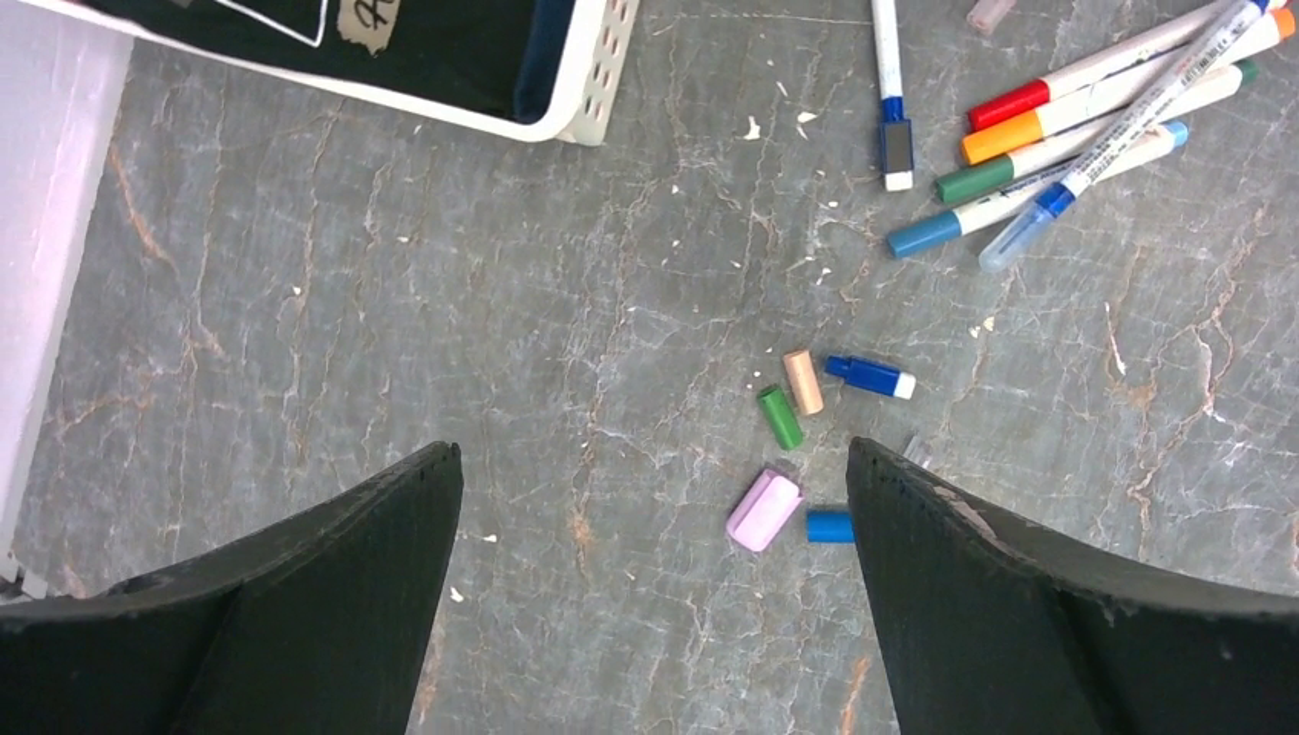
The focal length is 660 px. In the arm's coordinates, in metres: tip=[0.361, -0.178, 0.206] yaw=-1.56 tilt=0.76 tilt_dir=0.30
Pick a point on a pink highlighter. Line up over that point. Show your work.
Pink highlighter: pixel (769, 504)
Where the gripper would land: (755, 347)
Error right in the image: about 0.010 m
Error up in the image: about -0.076 m
Image right, in the arm's axes = (cos(yaw), sin(yaw)) = (cos(-1.56), sin(-1.56)) = (0.011, -1.000)
Image up, in the arm's axes = (-sin(yaw), cos(yaw)) = (1.000, 0.011)
Move = error right * image right + error up * image up = 0.010 * (0.011, -1.000) + (-0.076) * (1.000, 0.011) = (-0.076, -0.011) m
Target = tip + move = (0.361, -0.178) + (-0.076, -0.011) = (0.285, -0.189) m
Distance to move = sqrt((-0.076)^2 + (-0.011)^2) = 0.077 m
Lined up before the move (within 0.02 m)? 0.077 >= 0.02, so no
